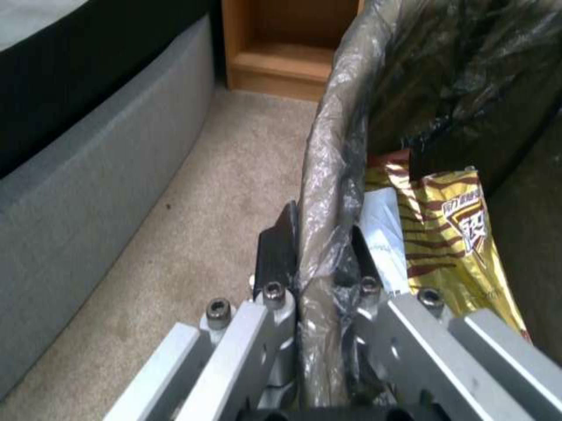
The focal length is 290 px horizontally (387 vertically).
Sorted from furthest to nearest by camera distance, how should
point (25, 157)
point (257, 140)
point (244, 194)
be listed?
1. point (257, 140)
2. point (244, 194)
3. point (25, 157)

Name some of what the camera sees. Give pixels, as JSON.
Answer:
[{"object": "gold snack bag", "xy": [456, 234]}]

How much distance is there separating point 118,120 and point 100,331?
255 mm

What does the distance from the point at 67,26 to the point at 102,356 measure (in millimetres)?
340

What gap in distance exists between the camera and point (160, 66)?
585 millimetres

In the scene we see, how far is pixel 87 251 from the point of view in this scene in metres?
0.453

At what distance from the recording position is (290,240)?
125mm

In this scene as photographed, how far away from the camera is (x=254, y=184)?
67.8 centimetres

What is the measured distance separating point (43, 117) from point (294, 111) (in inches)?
25.30

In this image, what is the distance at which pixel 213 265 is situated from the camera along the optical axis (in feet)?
1.750

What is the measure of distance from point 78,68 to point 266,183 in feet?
1.274

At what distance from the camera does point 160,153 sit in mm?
604

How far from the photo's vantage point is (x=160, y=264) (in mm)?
530

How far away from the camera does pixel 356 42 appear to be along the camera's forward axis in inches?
5.48

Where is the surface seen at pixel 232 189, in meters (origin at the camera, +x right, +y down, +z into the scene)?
(-0.109, -0.039, 0.664)

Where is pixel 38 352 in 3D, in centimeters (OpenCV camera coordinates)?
(-34.5, 15.0, 40.6)

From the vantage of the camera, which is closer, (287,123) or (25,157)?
(25,157)

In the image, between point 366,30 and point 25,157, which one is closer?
point 366,30
